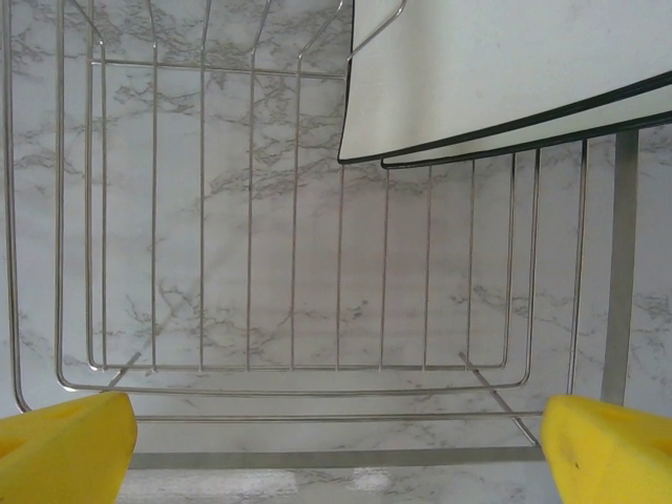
[request] What depth would a depth sensor at the camera report for point 368,359? Tell me briefly.
[reply] Looks like 30.5 cm.
[request] What depth would a depth sensor at the camera report for point 289,132? Tell me briefly.
[reply] Looks like 29.3 cm.
[request] What depth would a depth sensor at the camera report for point 468,372? Tell me briefly.
[reply] Looks like 31.2 cm.
[request] What depth would a depth sensor at the camera report for the dish rack @ 252,210? Tell me briefly.
[reply] Looks like 29.3 cm.
